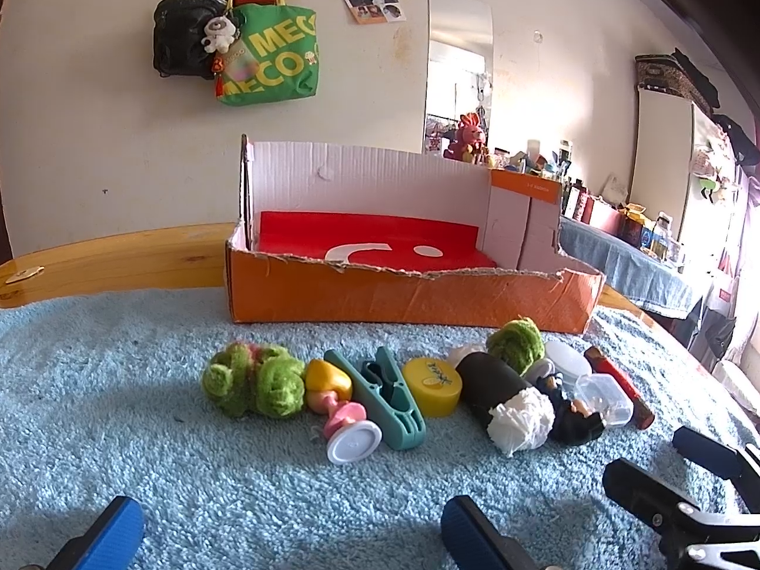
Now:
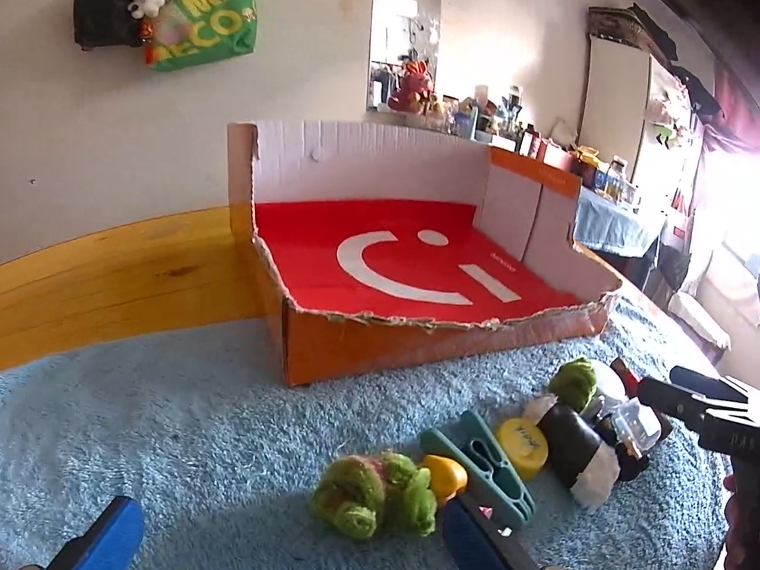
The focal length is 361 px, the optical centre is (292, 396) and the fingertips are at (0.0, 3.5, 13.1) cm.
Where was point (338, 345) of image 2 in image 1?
[270, 284]
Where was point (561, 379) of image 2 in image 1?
[497, 337]
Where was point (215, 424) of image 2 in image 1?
[167, 337]
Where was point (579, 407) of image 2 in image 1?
[517, 366]
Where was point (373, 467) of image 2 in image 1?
[248, 346]
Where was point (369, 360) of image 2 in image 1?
[304, 308]
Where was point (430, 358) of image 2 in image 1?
[368, 317]
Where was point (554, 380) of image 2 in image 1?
[491, 339]
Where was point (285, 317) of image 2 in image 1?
[227, 259]
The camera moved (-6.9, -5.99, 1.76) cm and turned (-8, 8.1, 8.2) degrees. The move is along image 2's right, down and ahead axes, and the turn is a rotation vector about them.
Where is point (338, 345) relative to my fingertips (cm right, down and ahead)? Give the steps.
In image 1: (270, 284)
Lens distortion: small
With the camera's turn undone = (270, 284) rotated by (8, -8.1, -8.2) degrees = (194, 231)
Disparity in x = 194 - 338 = -144 px
Pixels from centre = 194 - 292 = -98 px
Depth = (focal length · move right - pixels from centre · move ahead) / disparity = (361 · (-6.9) - (-98) · 1.76) / (-144) = (-2490.9 - (-172.48)) / (-144) = -2318.42 / (-144) = 16.1 cm
Right of the camera = (x - centre x) · depth / focal length = (338 - 292) · 16.1 / 361 = 2.1 cm
Down from the camera = (y - centre y) · depth / focal length = (345 - 396) · 16.1 / 361 = -2.3 cm
Offset = (right, down, depth) - fingertips = (2.1, -2.3, 16.1) - (0.0, 3.5, 13.1) = (2.1, -5.8, 3.0) cm
Between the fingers? no
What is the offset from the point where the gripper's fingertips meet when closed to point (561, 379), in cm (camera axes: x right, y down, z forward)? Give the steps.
In image 1: (497, 337)
Lens distortion: too large to triangulate
Depth ≈ 15.7 cm
Right of the camera ≈ 14.6 cm
Down from the camera ≈ -0.9 cm
Offset = (right, down, depth) - fingertips = (14.6, -0.9, 15.7) - (0.0, 3.5, 13.1) = (14.6, -4.4, 2.6) cm
Between the fingers? no
